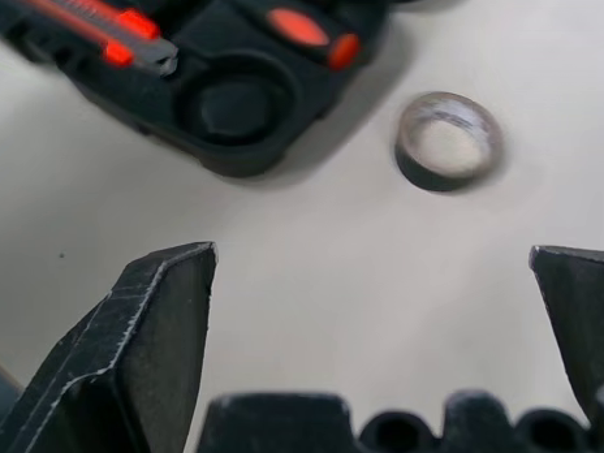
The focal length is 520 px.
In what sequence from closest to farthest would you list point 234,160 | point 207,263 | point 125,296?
point 125,296
point 207,263
point 234,160

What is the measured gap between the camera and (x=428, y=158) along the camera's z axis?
0.247m

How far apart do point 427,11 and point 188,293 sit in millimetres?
256

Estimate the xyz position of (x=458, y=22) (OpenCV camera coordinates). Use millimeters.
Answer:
(87, -113, 286)

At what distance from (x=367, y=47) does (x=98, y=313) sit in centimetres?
21.8

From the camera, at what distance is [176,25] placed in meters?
0.271

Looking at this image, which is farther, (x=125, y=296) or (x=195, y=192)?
(x=195, y=192)

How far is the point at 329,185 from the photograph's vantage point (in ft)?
0.811

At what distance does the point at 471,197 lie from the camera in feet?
0.796

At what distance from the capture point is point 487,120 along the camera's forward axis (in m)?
0.258

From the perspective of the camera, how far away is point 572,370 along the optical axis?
9.0 cm

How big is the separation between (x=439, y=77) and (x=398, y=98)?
2.6cm

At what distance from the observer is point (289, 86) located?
250 millimetres

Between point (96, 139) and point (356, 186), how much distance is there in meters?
0.126

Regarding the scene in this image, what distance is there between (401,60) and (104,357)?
0.817ft

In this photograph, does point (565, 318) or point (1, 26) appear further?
point (1, 26)

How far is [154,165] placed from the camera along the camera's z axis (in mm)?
252

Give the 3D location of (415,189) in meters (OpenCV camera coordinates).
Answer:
(0.054, -0.018, 0.245)

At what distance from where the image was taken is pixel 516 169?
24.8 cm

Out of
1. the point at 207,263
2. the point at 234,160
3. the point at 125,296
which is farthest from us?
the point at 234,160

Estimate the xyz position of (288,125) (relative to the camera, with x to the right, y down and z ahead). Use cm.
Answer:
(-0.6, -4.5, 23.7)

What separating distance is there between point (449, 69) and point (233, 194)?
5.22 inches

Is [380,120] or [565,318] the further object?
[380,120]
